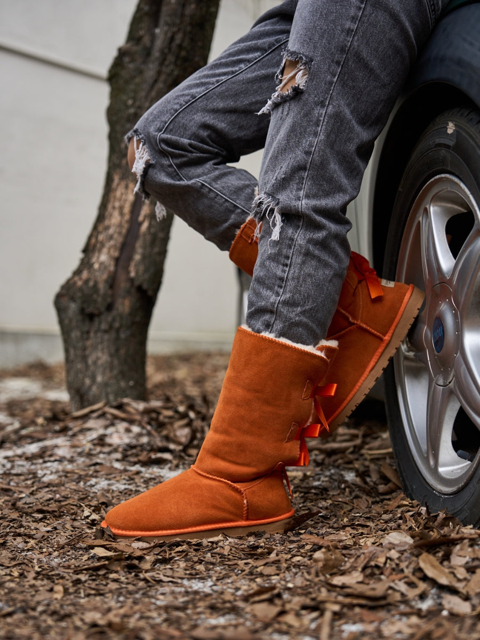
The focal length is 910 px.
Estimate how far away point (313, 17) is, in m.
1.275
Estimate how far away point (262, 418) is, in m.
1.294
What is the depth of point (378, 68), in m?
1.288
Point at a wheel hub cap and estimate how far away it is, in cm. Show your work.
Position in the image: (442, 333)
Edge pixels: (441, 284), (442, 386)
Span in pixels = √((442 - 441)² + (386 - 284)²) = 102 px
True span ≈ 15.0 cm
Depth = focal length · true span / span in pixels = 910 · 15.0 / 102 = 133.8 cm
